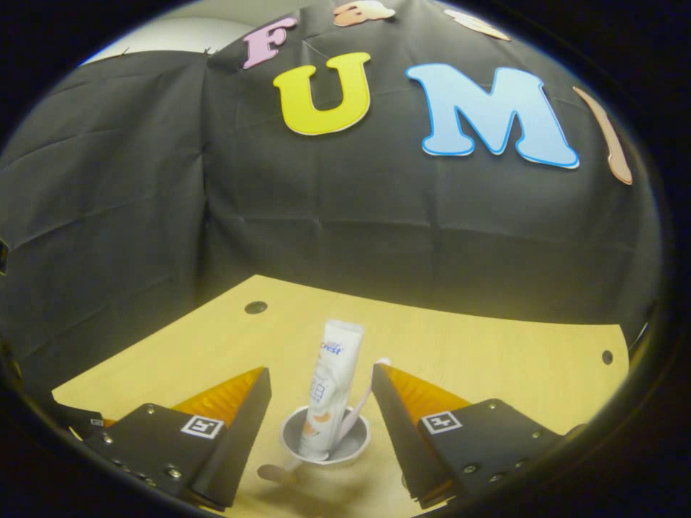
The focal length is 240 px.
Question: How much farther off is the spot at pixel (323, 273) than the spot at pixel (362, 392) in cm? Round it.
Answer: 44 cm.

Question: How much farther off is the spot at pixel (378, 119) than the spot at pixel (178, 340) in cm? Round it.
Answer: 13 cm.

Question: How much farther off is the spot at pixel (294, 239) than the spot at pixel (412, 237) in cm? Round it.
Answer: 17 cm.

Question: how far away is the spot at pixel (440, 421) from the camera in this shot
Give it in cm. Round it.
Answer: 7 cm.

Question: How far is the spot at pixel (362, 392) located from the spot at pixel (323, 273) in cm? Round it.
Answer: 48 cm.

